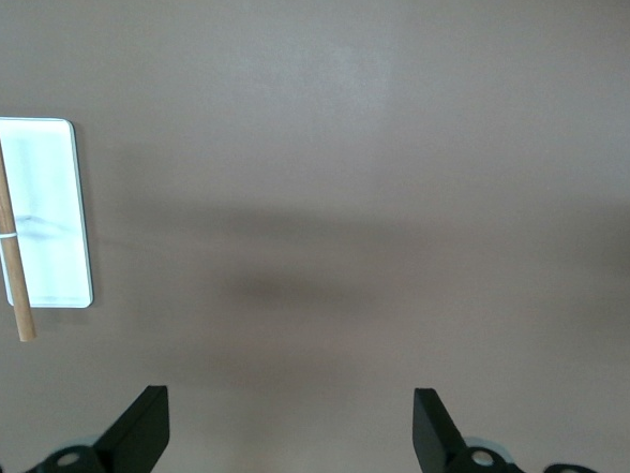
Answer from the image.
Estimate the true distance between the rack @ (x=44, y=212) and the spot at (x=339, y=34). (in centimetres) Leave out the unit.
42.6
How far is the rack @ (x=44, y=212) from where the picture was taken (centimetres)? Leave out the unit.
52.5
What is the distance between the camera and the spot at (x=338, y=183) (centimetres)? Leave out the unit.
52.8
distance camera the spot at (x=542, y=132)
(in centimetres) Leave out the unit.
51.4
